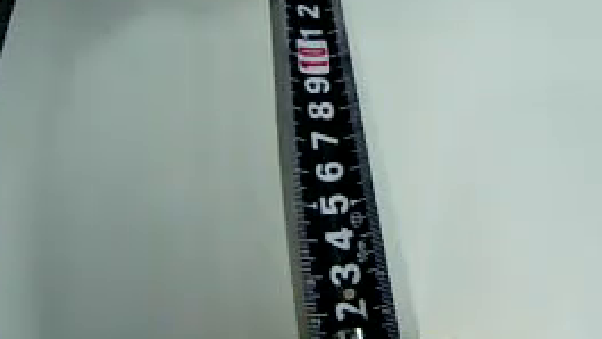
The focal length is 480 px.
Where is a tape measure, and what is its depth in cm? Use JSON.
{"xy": [341, 276], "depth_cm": 12.2}
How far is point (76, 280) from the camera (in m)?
0.14
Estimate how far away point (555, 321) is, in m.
0.13
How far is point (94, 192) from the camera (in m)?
0.15
